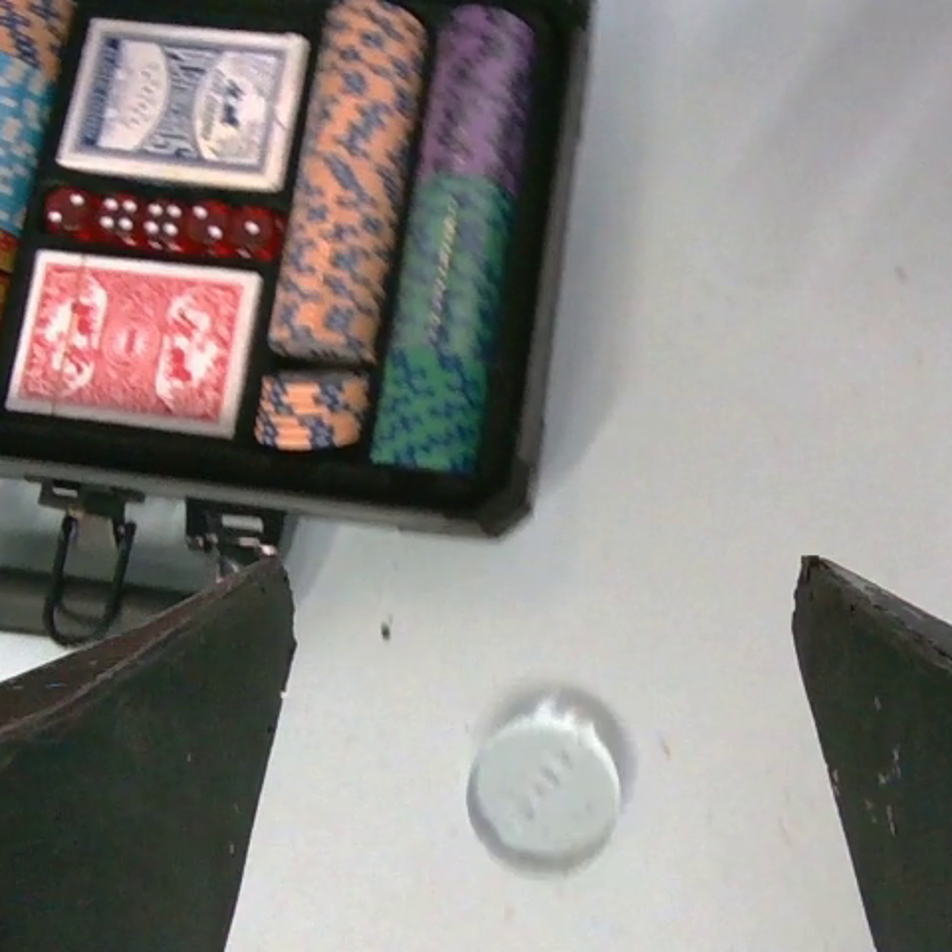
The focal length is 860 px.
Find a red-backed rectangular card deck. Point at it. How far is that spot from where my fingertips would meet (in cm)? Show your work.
Where the fingertips would meet: at (541, 577), depth ≈ 14.9 cm
Red-backed rectangular card deck: at (131, 357), depth ≈ 32.3 cm
Forward = object depth - fingertip depth = 32.3 - 14.9 = 17.4 cm
Right of the fingertips ≈ -15.6 cm
Down from the fingertips ≈ -6.3 cm
Total distance = √(forward² + right² + down²) = √(17.4² + (-15.6)² + (-6.3)²) = 24.2 cm
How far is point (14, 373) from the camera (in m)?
0.324
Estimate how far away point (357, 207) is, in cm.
31.1
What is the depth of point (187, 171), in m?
0.335
